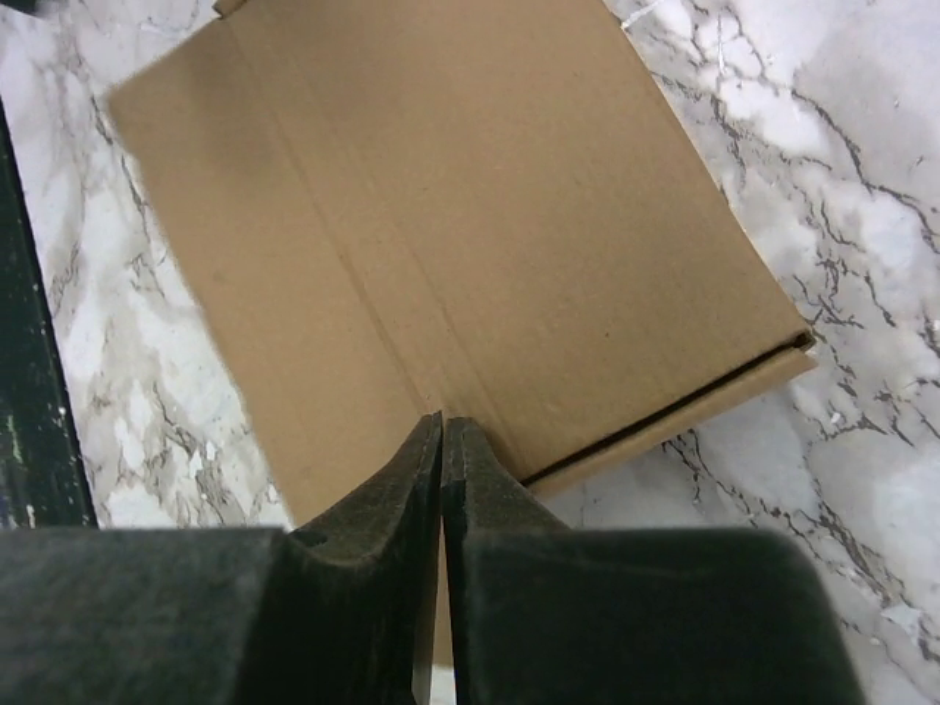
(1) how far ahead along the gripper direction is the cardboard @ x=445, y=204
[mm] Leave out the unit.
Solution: 46
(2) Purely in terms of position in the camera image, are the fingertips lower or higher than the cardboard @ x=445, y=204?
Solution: lower
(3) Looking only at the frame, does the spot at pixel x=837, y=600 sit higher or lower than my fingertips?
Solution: lower
